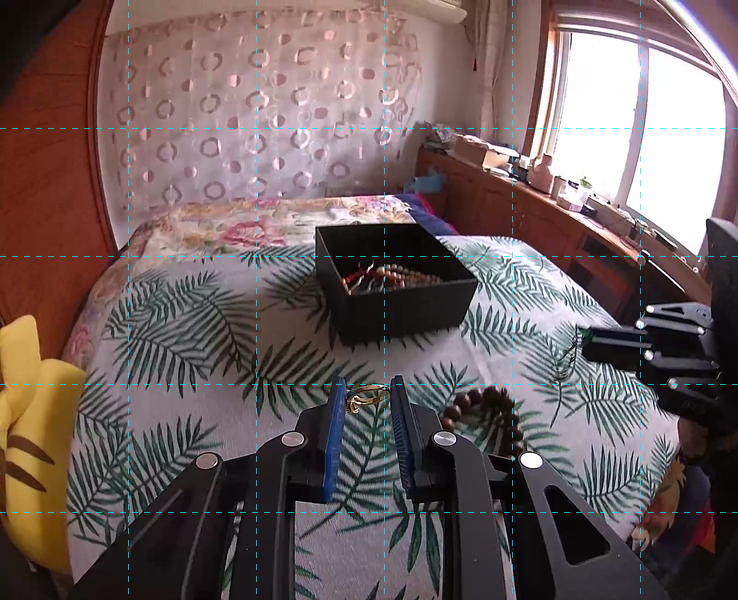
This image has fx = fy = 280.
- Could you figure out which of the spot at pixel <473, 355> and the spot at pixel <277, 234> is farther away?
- the spot at pixel <277, 234>
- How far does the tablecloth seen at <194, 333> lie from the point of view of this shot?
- 23 centimetres
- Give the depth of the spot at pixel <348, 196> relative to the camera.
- 209 centimetres
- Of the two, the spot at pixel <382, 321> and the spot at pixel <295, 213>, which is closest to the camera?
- the spot at pixel <382, 321>
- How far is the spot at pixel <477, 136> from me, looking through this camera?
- 173 centimetres
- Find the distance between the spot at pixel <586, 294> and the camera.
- 37 centimetres
